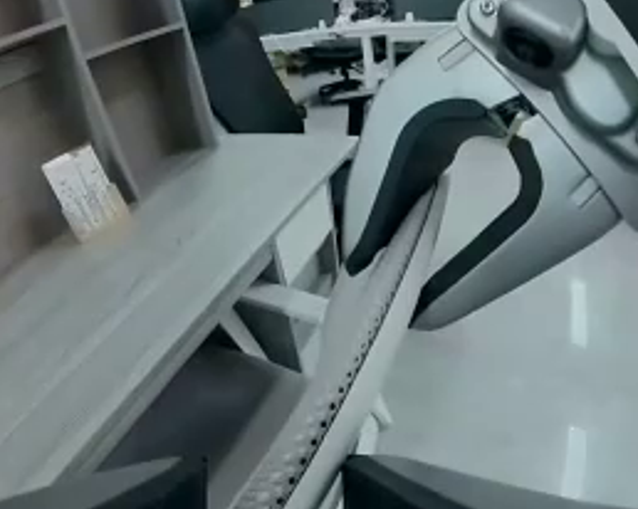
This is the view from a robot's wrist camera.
Operator: From where this photo was taken, how far away is point column 391, row 25? Give it in centimetres.
Robot: 220.5 cm
Operator: the depth at point column 28, row 287? Give it in centimetres.
Robot: 47.7 cm
Operator: What's the distance from my viewpoint to point column 619, row 142? Give it in centimetres.
Robot: 10.4 cm
